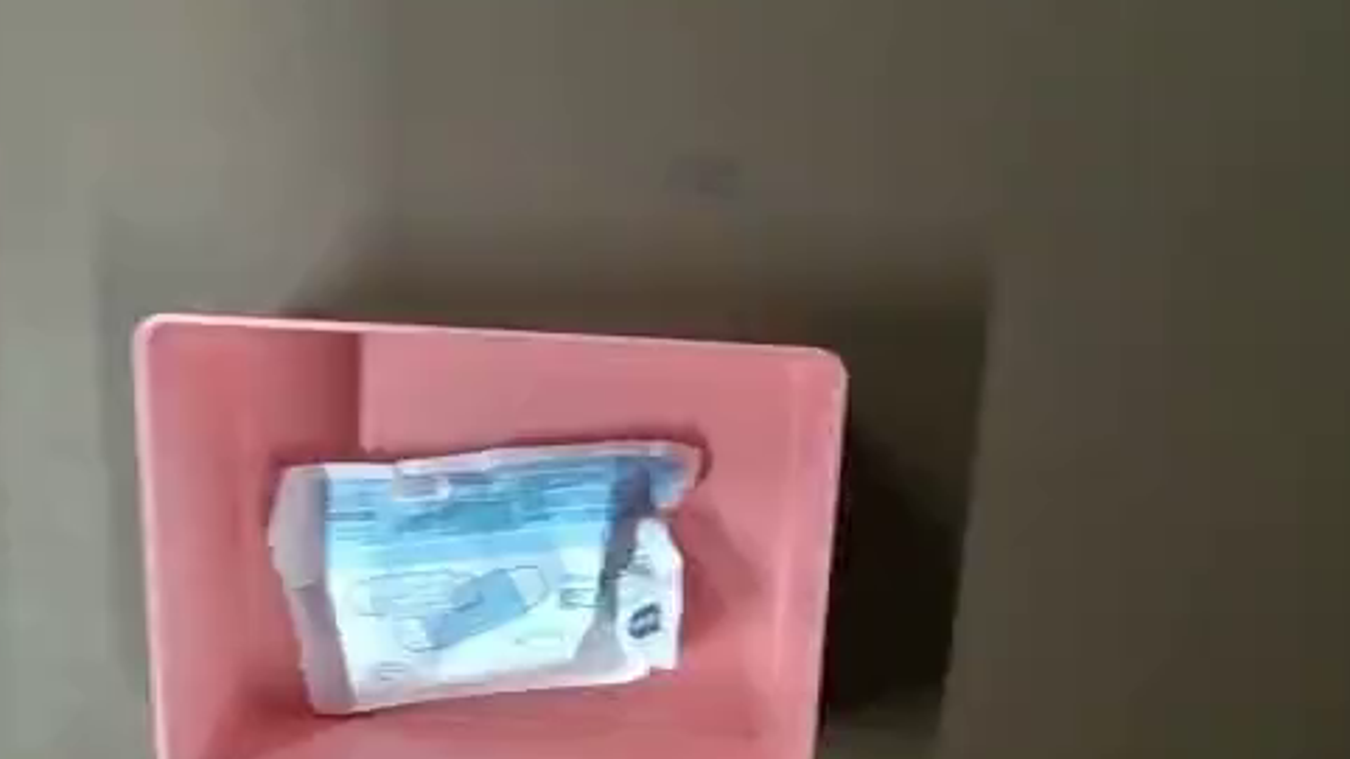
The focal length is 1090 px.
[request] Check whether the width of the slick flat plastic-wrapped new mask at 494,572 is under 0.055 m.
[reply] no
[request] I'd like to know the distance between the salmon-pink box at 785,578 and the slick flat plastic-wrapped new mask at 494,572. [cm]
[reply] The distance is about 14.0 cm.
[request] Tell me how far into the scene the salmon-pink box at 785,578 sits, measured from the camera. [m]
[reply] Its depth is about 0.528 m.
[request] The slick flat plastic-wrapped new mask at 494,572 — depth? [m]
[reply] It's 0.507 m away.
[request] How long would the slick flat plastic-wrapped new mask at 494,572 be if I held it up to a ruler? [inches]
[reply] My estimate is 7.3 in.
